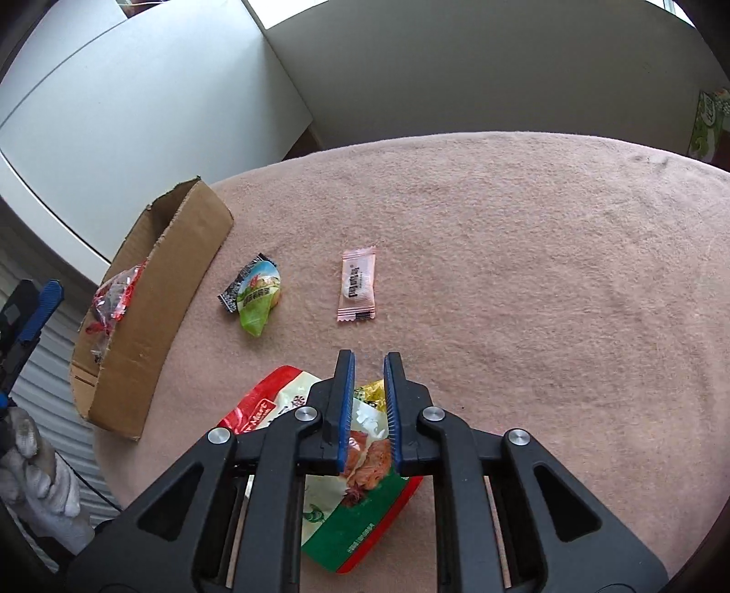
Okay, the spot at pixel <307, 429> versus the blanket at <525, 274>: which one's closer to the camera?

The spot at pixel <307, 429>.

Okay, the spot at pixel <169, 132> versus the spot at pixel <497, 136>: which one's closer to the camera?

The spot at pixel <497, 136>.

Okay, the spot at pixel <276, 201> versus the spot at pixel <433, 121>: which one's closer to the camera?

The spot at pixel <276, 201>.

Okay, the spot at pixel <236, 308> versus the spot at pixel <521, 186>: which one's closer to the camera?

The spot at pixel <521, 186>.

Report the point-to-point distance between the spot at pixel <276, 201> and the blanket at <525, 274>. [cm]

22.1 cm.

